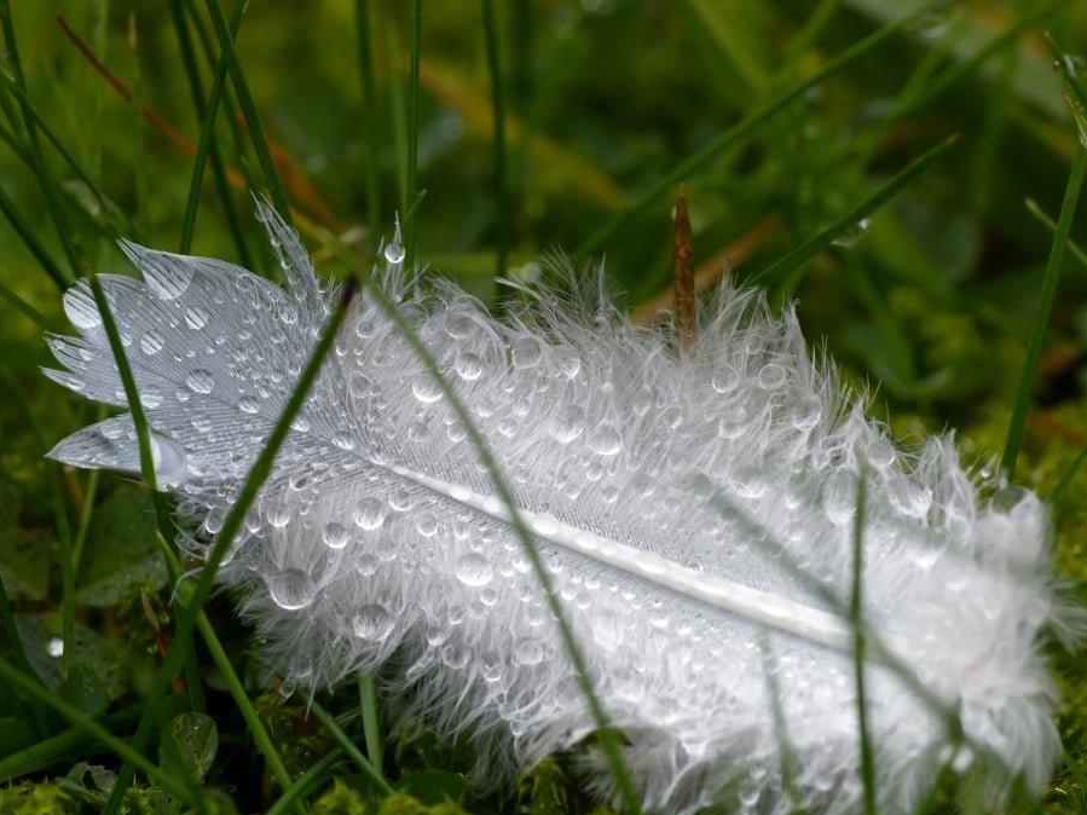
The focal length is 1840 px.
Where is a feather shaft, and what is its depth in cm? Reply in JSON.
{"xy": [607, 520], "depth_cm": 9.4}
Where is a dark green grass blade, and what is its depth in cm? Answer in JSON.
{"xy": [206, 578], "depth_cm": 8.4}
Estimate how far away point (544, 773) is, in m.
0.09
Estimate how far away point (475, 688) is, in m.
0.09
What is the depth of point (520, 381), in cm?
9.8
